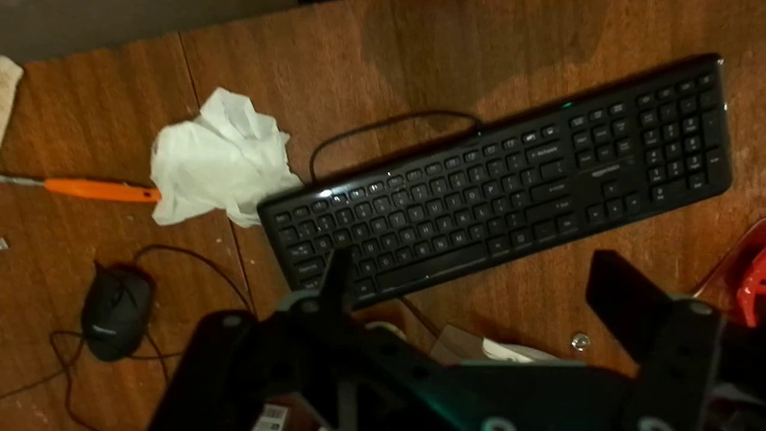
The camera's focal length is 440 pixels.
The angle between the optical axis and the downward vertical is 13°.
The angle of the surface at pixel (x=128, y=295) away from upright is 76°.
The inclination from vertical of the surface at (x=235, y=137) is 79°.
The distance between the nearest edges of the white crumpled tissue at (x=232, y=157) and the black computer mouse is 53 millimetres.
